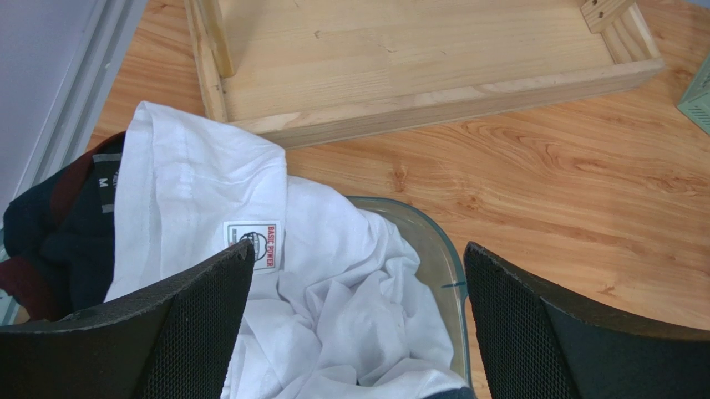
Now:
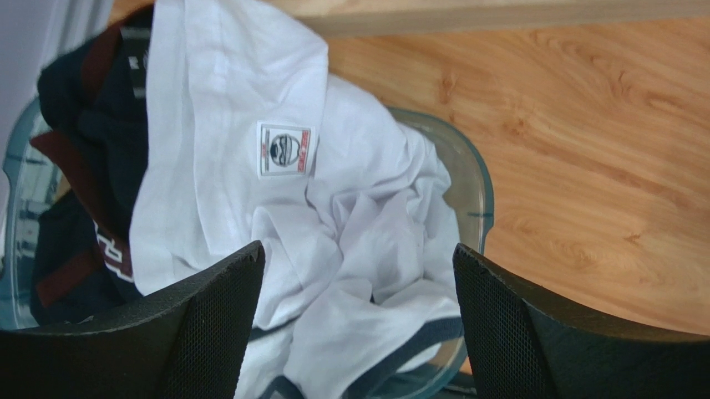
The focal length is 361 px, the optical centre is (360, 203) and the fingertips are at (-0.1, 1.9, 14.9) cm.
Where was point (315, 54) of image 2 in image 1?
[274, 158]
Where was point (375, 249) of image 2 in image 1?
[353, 331]
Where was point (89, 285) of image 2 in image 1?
out of view
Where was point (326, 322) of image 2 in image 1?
out of view
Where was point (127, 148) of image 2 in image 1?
[91, 263]
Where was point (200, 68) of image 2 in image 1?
[167, 179]
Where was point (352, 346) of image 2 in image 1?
out of view
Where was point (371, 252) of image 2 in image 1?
[350, 334]
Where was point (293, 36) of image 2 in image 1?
[254, 147]
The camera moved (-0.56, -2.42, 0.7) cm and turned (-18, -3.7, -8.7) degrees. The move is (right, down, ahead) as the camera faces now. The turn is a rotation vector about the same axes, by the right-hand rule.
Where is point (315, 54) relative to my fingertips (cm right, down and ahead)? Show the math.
Match in image 1: (274, 158)
Lens distortion: small
Corrected for the turn = (274, 158) rotated by (18, 3.7, 8.7) degrees = (309, 23)
Disparity in y = 23 - 54 = -31 px
Pixels from centre = 23 - 203 = -180 px
Depth = (focal length · move down - pixels from centre · move ahead) / disparity = (361 · (-2.42) - (-180) · 0.7) / (-31) = (-873.62 - (-126)) / (-31) = -747.62 / (-31) = 24.1 cm
Right of the camera = (x - centre x) · depth / focal length = (315 - 360) · 24.1 / 361 = -3.0 cm
Down from the camera = (y - centre y) · depth / focal length = (54 - 203) · 24.1 / 361 = -9.9 cm
From the fingertips = (right, down, depth) - fingertips = (-3.0, -9.9, 24.1) - (-0.1, 1.9, 14.9) = (-2.9, -11.8, 9.2) cm
Between the fingers? no
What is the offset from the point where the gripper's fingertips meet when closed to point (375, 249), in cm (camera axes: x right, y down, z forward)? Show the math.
Match in image 1: (353, 331)
Lens distortion: small
Corrected for the turn = (353, 331) rotated by (18, 3.7, 8.7) degrees = (366, 212)
Disparity in y = 212 - 249 = -37 px
Pixels from centre = 212 - 203 = 9 px
Depth = (focal length · move down - pixels from centre · move ahead) / disparity = (361 · (-2.42) - 9 · 0.7) / (-37) = (-873.62 - 6.3) / (-37) = -879.92 / (-37) = 23.8 cm
Right of the camera = (x - centre x) · depth / focal length = (375 - 360) · 23.8 / 361 = 1.0 cm
Down from the camera = (y - centre y) · depth / focal length = (249 - 203) · 23.8 / 361 = 3.0 cm
From the fingertips = (right, down, depth) - fingertips = (1.0, 3.0, 23.8) - (-0.1, 1.9, 14.9) = (1.1, 1.1, 8.9) cm
Between the fingers? no
